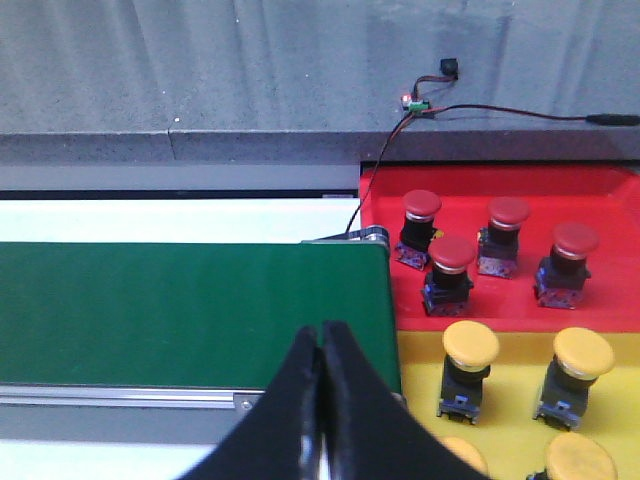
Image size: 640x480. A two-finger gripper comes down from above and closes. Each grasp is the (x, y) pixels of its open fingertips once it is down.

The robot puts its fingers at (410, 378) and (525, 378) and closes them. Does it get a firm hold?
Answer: Yes

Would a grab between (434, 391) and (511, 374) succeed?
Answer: Yes

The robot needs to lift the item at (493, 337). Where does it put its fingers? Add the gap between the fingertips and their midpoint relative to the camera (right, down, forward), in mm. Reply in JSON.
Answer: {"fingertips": [[424, 354], [509, 381]], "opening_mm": 59, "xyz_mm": [107, 100, 358]}

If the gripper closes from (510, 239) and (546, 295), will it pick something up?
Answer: No

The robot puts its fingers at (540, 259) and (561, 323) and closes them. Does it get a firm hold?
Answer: No

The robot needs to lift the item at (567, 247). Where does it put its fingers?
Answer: [[533, 261], [600, 261]]

